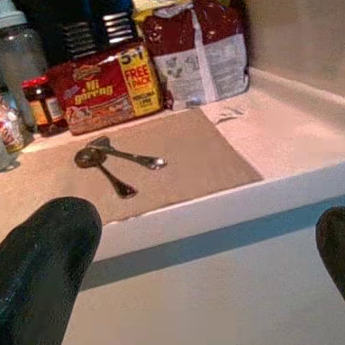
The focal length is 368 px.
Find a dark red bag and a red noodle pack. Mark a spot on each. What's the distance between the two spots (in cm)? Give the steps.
Dark red bag: pixel (197, 50), depth: about 61.2 cm
Red noodle pack: pixel (100, 86), depth: about 63.7 cm
Offset in the image plane: about 17.5 cm
Depth offset = 63.7 - 61.2 = 2.5 cm
Total distance = sqrt(offset in the image plane^2 + depth offset^2) = sqrt(17.5^2 + 2.5^2) = 17.7 cm
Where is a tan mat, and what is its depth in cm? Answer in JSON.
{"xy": [192, 163], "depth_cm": 41.8}
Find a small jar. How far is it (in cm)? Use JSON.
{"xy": [38, 106], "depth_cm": 69.3}
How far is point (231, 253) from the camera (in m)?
0.369
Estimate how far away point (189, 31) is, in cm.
60.1
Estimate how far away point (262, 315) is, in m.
0.412
